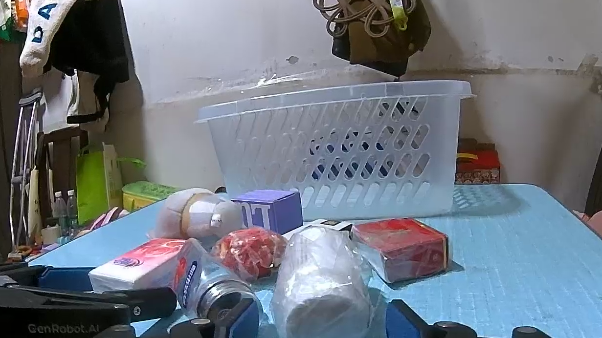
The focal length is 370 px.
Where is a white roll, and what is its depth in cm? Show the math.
Position in the image: (321, 304)
Edges: (276, 284), (370, 302)
Apparent size = √((370 − 276)² + (302 − 284)²) = 96 px
Real size ≈ 4.0 cm
Distance from the camera = focal length × real size / apparent size = 370 × 4.0 / 96 = 15.4 cm
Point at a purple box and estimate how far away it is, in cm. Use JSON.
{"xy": [272, 209], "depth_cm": 31.1}
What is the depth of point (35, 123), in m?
1.332
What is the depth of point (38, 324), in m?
0.119
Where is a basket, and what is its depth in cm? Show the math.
Position in the image: (372, 150)
Edges: (334, 87), (339, 218)
Apparent size = √((339 − 334)² + (218 − 87)²) = 131 px
Real size ≈ 12.8 cm
Distance from the camera = focal length × real size / apparent size = 370 × 12.8 / 131 = 36.2 cm
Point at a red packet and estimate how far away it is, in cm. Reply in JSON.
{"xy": [402, 249], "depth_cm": 21.9}
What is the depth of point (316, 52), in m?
1.146
